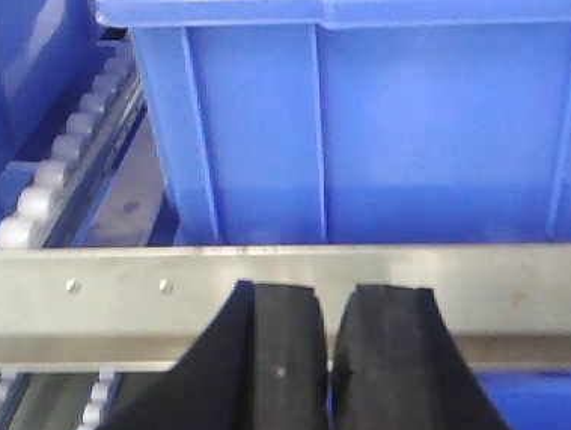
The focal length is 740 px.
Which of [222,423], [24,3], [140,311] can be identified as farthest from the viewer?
[24,3]

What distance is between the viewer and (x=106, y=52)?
73.0 centimetres

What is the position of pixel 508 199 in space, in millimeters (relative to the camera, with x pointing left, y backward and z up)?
(-131, -434, 9)

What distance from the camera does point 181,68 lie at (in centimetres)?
39.4

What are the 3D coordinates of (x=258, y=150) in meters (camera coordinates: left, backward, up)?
(0.016, -0.427, 0.037)

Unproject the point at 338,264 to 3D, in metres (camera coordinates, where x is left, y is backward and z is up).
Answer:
(-0.031, -0.439, -0.029)

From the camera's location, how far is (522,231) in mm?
447

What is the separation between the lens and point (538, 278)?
436 mm

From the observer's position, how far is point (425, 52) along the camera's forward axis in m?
0.379

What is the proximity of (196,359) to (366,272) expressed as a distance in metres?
0.353

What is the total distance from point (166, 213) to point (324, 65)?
0.155 m

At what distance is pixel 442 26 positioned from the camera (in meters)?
0.369

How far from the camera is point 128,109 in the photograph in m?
0.670

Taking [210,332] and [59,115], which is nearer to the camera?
[210,332]

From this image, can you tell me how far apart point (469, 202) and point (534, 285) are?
0.062m

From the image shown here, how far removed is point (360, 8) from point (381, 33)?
2.7 centimetres

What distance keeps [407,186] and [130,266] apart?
17.1 cm

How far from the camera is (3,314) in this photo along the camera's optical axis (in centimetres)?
47.4

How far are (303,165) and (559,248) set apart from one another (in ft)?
0.512

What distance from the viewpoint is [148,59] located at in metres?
0.397

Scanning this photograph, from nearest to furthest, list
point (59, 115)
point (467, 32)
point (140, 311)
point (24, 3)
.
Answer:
1. point (467, 32)
2. point (140, 311)
3. point (24, 3)
4. point (59, 115)

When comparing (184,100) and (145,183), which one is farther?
(145,183)

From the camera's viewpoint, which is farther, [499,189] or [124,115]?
[124,115]
